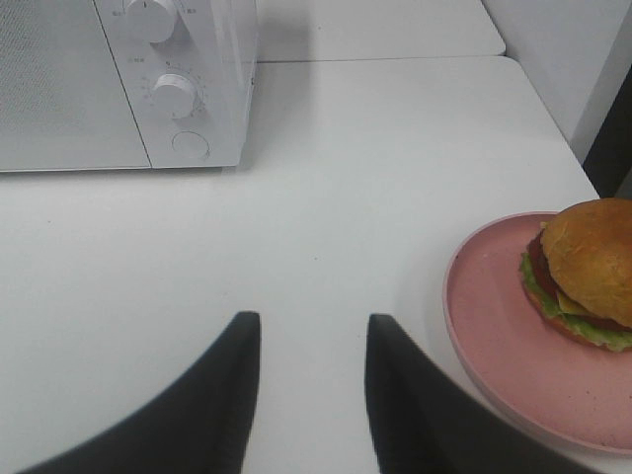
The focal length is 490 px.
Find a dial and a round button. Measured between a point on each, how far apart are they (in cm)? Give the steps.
Dial: pixel (152, 19), depth ≈ 35.2 cm
Round button: pixel (190, 145), depth ≈ 44.0 cm
Difference across the image ≈ 7.6 cm
Depth difference = 44.0 - 35.2 = 8.8 cm
Total distance = sqrt(difference across the image^2 + depth difference^2) = sqrt(7.6^2 + 8.8^2) = 11.6 cm
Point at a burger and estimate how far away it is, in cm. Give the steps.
Location: (576, 266)
Edge pixels: (575, 205), (575, 340)
Apparent size = 340 - 205 = 135 px
Real size ≈ 9.4 cm
Distance = focal length * real size / apparent size = 490 * 9.4 / 135 = 34.1 cm
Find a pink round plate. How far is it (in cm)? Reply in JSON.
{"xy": [565, 389], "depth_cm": 32.4}
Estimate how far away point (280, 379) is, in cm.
33.9
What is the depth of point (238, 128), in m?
0.453
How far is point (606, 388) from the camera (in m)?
0.321
